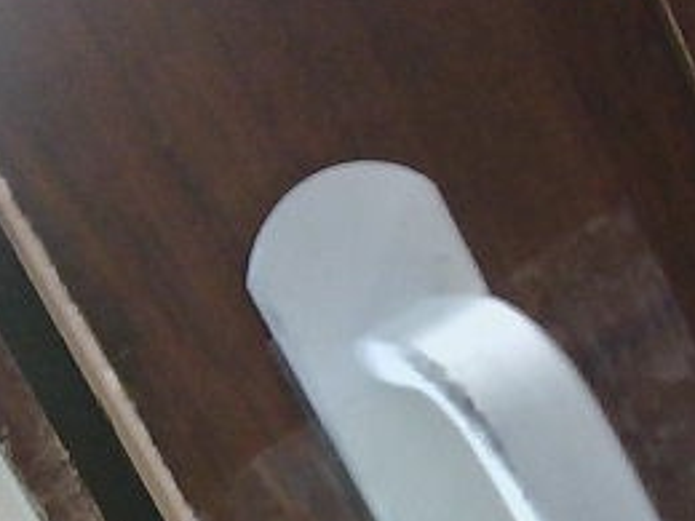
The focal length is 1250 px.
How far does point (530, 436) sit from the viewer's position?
153 millimetres

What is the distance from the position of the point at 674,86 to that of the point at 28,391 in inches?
6.22

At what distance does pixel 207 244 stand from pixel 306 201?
0.02m

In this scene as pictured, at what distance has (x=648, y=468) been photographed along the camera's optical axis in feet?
0.79

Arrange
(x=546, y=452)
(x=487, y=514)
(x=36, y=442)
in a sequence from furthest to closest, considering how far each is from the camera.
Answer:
1. (x=36, y=442)
2. (x=487, y=514)
3. (x=546, y=452)

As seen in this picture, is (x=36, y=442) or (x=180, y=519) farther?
(x=36, y=442)

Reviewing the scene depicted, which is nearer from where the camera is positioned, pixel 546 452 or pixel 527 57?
pixel 546 452

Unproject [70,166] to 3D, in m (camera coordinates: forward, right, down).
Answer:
(0.190, -0.042, -0.014)

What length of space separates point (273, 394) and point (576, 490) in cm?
6.4

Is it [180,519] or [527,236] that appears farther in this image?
[527,236]

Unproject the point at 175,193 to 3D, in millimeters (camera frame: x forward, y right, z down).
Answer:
(197, -27, -10)

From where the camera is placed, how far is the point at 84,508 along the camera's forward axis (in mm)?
231

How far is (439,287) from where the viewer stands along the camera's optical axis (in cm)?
18.9

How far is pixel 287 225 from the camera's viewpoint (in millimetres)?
194

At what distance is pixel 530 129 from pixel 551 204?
1.4cm

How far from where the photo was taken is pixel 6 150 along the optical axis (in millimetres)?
186

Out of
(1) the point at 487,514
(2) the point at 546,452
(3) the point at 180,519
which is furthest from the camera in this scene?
(3) the point at 180,519

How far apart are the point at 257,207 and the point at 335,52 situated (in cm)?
3.0

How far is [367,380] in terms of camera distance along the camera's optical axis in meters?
0.18

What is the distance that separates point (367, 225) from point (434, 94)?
3.9 centimetres

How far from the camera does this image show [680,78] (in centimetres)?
28.7

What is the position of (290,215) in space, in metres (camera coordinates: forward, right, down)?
(0.194, -0.009, -0.007)

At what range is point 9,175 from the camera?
0.609ft
